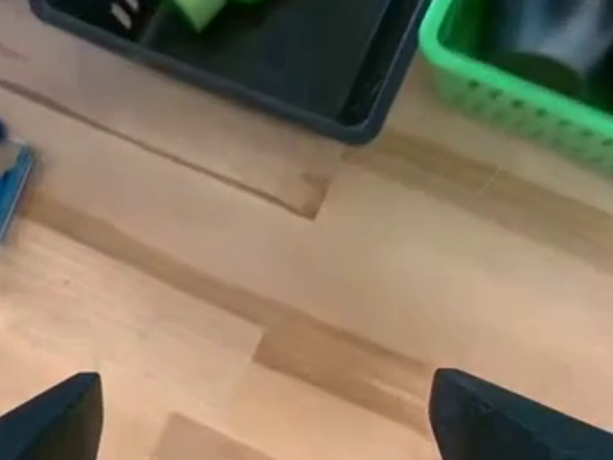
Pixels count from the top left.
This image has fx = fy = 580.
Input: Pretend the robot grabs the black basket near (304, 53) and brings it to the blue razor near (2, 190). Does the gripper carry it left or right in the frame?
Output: left
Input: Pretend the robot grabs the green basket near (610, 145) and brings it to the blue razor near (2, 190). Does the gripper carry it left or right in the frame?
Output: left
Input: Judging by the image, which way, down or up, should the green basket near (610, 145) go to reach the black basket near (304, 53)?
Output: up
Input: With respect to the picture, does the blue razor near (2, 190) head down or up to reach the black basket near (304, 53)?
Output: up
